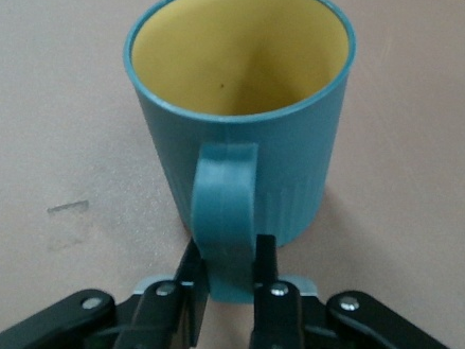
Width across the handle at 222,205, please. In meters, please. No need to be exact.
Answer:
0.02m or so.
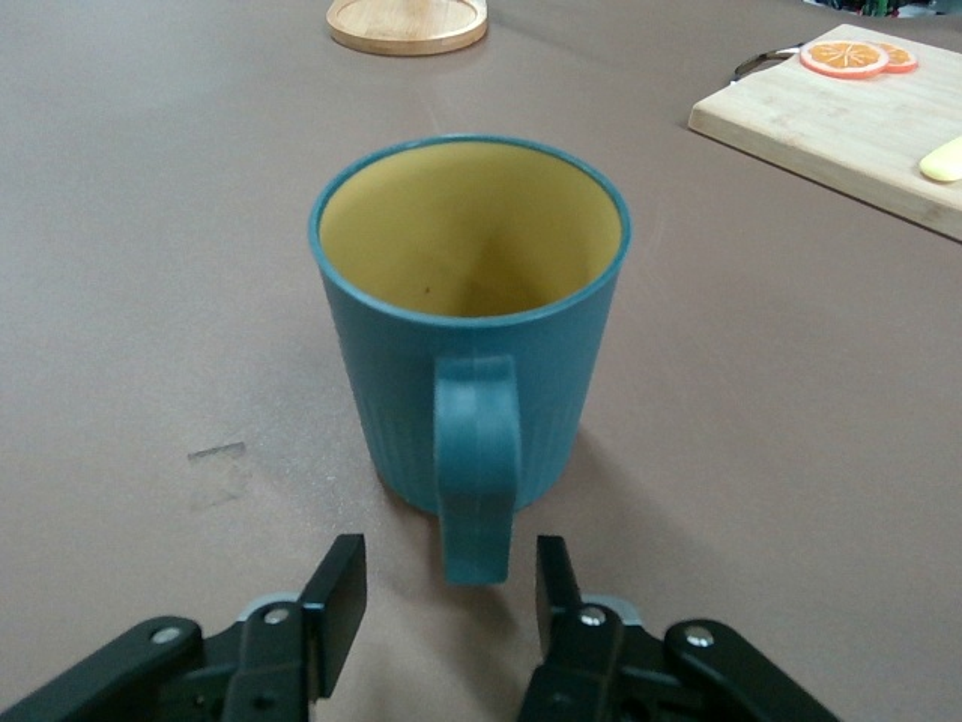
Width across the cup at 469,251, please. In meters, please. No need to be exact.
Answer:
0.07m or so.
